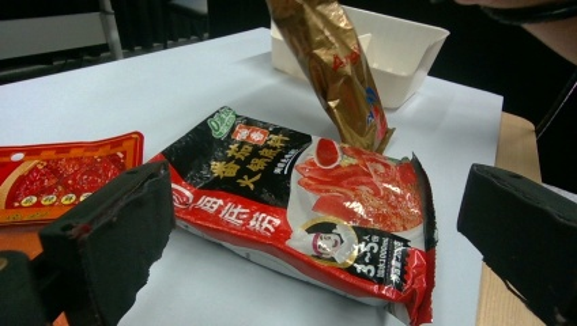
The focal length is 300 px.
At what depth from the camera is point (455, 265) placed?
20.6 centimetres

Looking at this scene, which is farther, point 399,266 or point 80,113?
point 80,113

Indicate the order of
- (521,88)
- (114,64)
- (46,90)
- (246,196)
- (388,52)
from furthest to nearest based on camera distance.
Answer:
(521,88)
(388,52)
(114,64)
(46,90)
(246,196)

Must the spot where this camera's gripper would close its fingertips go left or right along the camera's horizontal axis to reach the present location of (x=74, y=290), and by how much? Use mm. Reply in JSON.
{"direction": "left", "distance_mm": 50}

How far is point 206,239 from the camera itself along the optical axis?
198mm

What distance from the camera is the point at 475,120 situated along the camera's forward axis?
408 mm

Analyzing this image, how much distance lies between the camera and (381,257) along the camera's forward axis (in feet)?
0.532

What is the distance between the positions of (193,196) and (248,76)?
269 millimetres

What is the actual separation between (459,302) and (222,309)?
0.476ft

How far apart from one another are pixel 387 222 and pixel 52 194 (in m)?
0.224

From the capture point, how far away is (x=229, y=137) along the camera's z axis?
27.1cm

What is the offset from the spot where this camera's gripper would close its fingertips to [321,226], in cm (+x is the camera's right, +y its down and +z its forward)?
(1.1, 3.2, 7.0)

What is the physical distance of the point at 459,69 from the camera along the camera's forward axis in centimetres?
64.7

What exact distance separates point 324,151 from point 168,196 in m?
0.179

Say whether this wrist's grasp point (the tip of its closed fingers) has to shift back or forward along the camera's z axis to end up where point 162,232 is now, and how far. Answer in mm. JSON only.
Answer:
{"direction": "back", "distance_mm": 34}

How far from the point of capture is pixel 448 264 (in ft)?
0.675

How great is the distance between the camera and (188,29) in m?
2.486

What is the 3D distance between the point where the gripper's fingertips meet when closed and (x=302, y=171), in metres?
0.111

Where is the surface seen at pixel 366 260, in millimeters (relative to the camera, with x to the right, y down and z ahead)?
(43, 53, 163)

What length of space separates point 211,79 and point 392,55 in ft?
0.937

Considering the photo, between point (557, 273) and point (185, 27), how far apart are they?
282.5 centimetres

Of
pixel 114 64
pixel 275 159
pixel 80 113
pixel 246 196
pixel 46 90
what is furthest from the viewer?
pixel 114 64

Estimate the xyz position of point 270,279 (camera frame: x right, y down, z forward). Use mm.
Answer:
(-11, 71, 181)

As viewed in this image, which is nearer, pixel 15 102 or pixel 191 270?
pixel 191 270

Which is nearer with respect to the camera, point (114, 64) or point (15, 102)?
point (15, 102)

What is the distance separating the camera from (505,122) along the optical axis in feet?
1.452

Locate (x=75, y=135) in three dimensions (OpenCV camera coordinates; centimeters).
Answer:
(-20.0, -2.6, 27.4)
